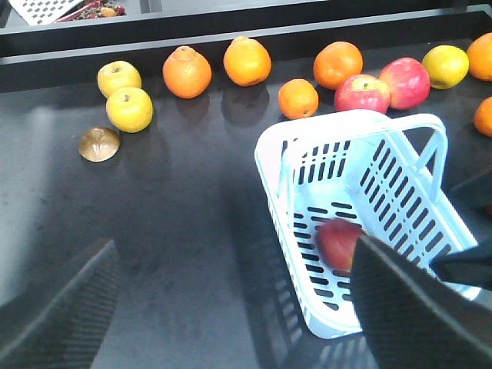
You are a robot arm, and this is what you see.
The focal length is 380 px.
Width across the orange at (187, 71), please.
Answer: about 9.0 centimeters
